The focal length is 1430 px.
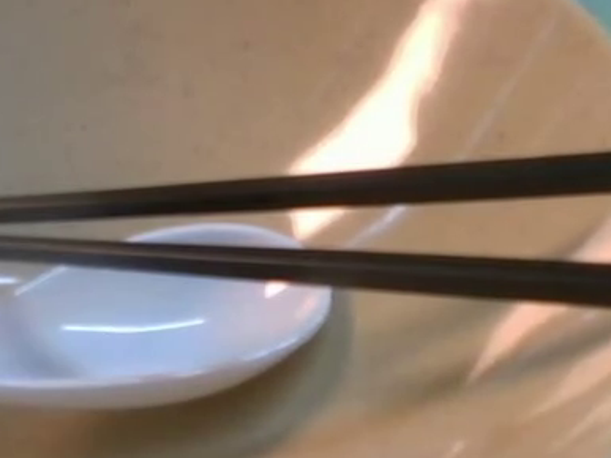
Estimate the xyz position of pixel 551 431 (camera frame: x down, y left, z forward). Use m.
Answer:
(0.029, -0.035, 0.200)

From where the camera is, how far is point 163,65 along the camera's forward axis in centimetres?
28.8

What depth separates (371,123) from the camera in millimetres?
275

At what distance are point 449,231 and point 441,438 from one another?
0.162 feet

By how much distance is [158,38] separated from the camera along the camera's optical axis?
28.9 cm

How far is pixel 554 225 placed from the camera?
0.24 m

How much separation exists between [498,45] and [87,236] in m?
0.09

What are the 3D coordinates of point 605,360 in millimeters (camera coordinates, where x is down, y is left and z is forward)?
(19, -43, 202)

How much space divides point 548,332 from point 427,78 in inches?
2.54

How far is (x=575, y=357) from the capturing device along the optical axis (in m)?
0.21

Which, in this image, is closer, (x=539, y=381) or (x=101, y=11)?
(x=539, y=381)

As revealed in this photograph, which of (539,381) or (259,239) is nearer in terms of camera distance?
(539,381)

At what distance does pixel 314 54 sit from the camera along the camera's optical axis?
0.28m

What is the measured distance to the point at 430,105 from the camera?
0.27 metres

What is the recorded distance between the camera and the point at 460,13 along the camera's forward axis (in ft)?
0.87

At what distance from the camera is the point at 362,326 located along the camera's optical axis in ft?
0.88

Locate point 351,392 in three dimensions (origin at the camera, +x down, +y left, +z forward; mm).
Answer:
(29, -8, 257)

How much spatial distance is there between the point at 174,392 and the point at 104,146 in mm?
65

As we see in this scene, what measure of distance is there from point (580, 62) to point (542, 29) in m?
0.01

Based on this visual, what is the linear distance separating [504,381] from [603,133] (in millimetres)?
44
